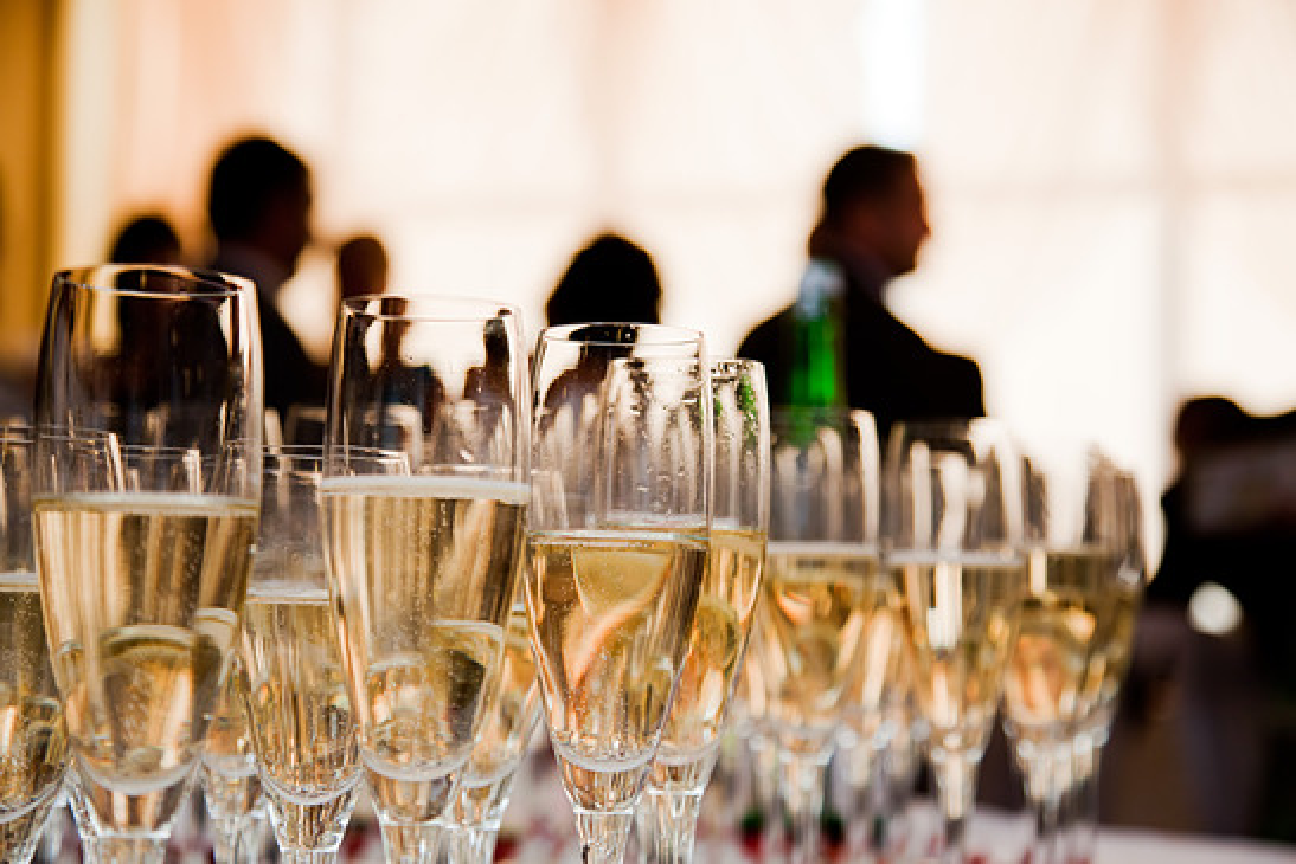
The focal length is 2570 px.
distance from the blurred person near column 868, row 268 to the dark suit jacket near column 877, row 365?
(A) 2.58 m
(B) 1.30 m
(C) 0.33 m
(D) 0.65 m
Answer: (C)
